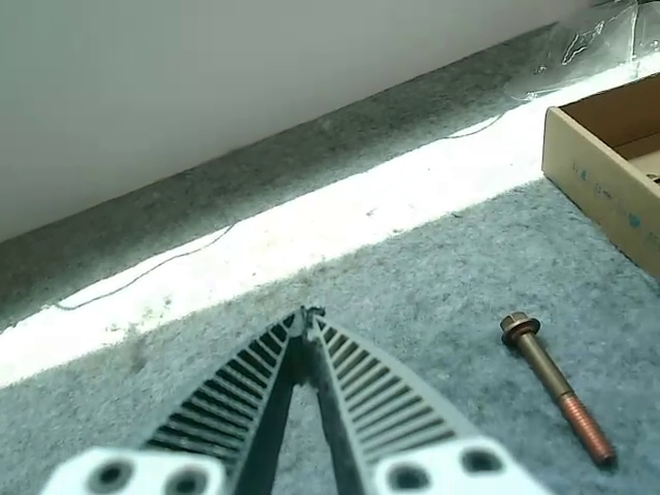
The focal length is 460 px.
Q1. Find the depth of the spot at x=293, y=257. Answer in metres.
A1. 0.337

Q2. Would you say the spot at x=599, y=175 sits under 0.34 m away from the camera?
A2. Yes

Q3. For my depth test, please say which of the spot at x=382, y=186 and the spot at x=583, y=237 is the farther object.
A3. spot at x=382, y=186

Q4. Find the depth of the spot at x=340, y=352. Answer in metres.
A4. 0.111

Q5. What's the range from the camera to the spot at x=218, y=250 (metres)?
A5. 0.365

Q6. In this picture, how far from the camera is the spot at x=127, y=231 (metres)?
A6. 0.416

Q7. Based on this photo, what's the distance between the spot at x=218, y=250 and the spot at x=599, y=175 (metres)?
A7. 0.265

